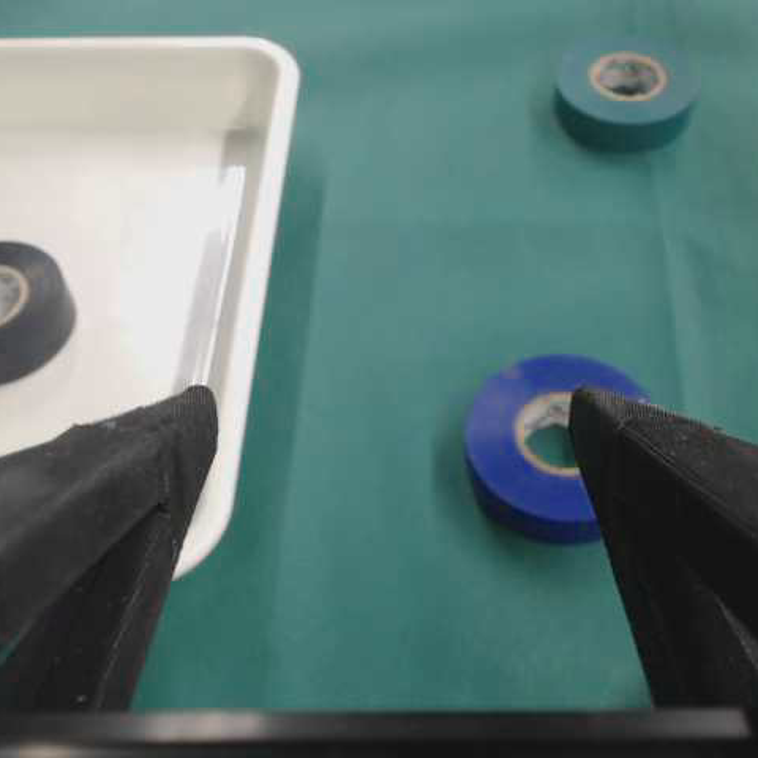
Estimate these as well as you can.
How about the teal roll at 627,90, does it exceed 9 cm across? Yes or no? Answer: No
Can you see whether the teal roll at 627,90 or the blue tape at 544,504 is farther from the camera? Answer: The teal roll
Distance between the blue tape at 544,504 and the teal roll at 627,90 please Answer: 25.0 cm
